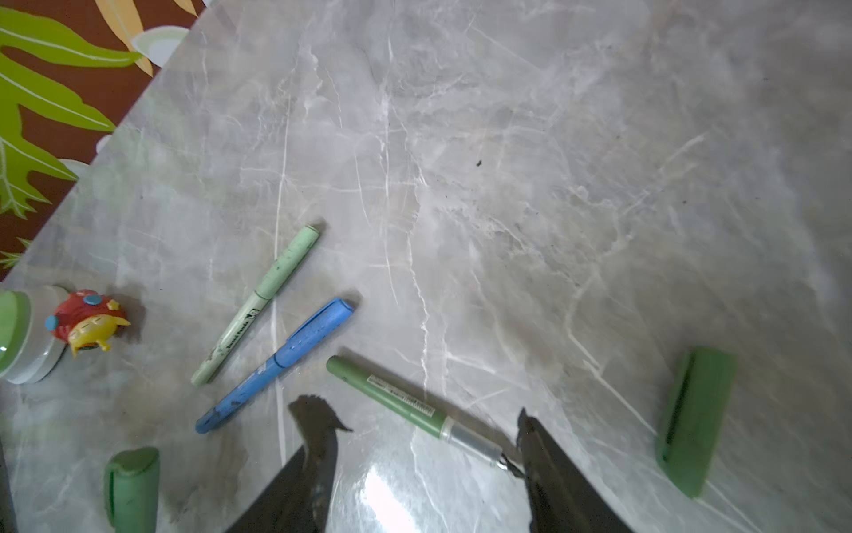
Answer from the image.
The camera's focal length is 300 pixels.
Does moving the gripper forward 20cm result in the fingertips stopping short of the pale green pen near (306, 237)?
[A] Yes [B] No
B

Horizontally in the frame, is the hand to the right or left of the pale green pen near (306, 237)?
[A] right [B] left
A

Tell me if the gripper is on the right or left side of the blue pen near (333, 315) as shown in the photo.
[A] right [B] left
A

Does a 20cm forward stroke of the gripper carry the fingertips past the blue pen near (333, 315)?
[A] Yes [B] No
A

